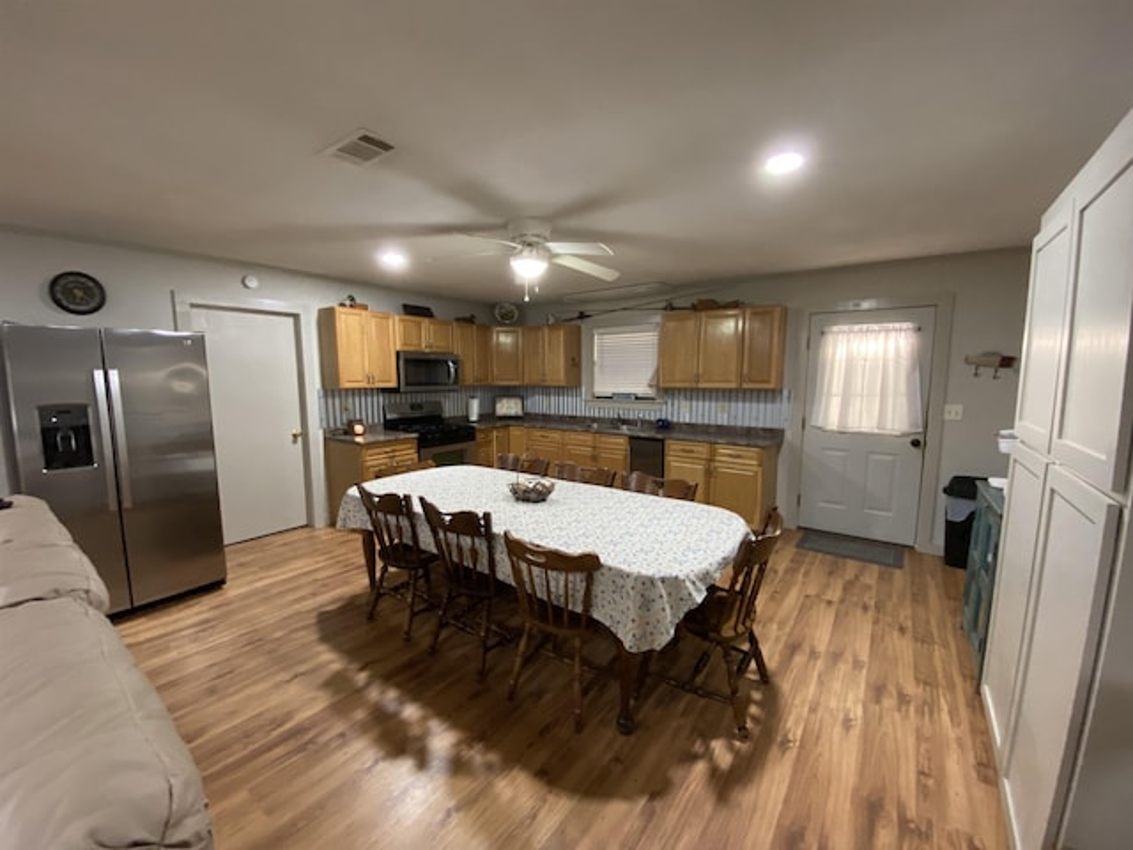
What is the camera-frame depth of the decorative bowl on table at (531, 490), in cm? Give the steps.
Edge pixels: (508, 489), (554, 489)
Physical size across the view ≈ 26.3 cm
Size in the image = 554 − 508 = 46 px
Focal length ≈ 480 px
Distance from the camera = focal length × physical size / size in the image = 480 × 26.3 / 46 = 274.4 cm
